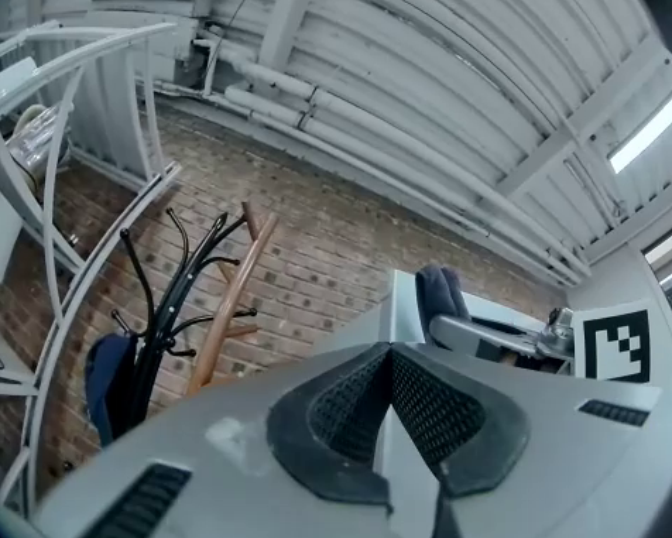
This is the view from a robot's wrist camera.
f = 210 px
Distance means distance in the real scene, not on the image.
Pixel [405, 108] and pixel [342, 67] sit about 49.2 cm from each other.
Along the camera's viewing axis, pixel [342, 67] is 99.5 cm out.
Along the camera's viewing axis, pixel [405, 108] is 111.4 cm out.
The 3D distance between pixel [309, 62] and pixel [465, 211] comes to 145.7 cm.
